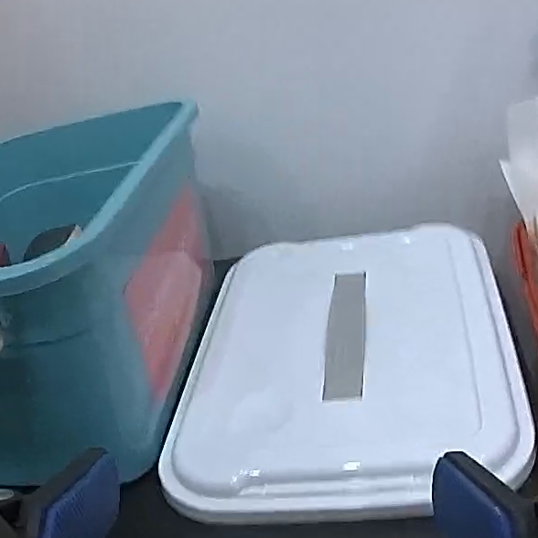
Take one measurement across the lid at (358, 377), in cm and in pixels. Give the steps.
Real size: about 20.2 cm
Opposite edges: (181, 400), (516, 357)
Size in the image = sqrt((516 - 181)^2 + (400 - 357)^2) = 338 px
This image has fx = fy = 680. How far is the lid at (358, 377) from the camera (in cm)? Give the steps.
Distance = focal length * real size / size in the image = 680 * 20.2 / 338 = 40.6 cm
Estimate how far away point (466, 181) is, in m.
0.566
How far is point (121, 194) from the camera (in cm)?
34.0
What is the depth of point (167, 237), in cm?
43.2
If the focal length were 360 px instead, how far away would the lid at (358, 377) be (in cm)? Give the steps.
Distance = focal length * real size / size in the image = 360 * 20.2 / 338 = 21.5 cm
